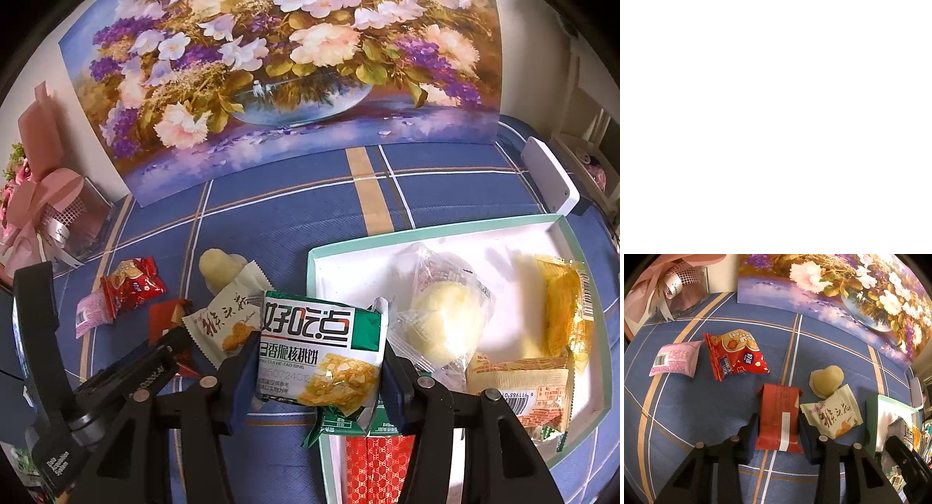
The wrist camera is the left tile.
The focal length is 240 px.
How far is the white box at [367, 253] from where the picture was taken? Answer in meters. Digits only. 0.189
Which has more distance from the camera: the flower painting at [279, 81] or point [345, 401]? flower painting at [279, 81]
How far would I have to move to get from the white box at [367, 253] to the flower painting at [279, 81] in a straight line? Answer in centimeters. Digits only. 21.5
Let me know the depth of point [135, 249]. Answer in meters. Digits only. 0.281
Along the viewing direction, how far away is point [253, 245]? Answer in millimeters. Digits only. 234
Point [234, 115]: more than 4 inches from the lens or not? Yes
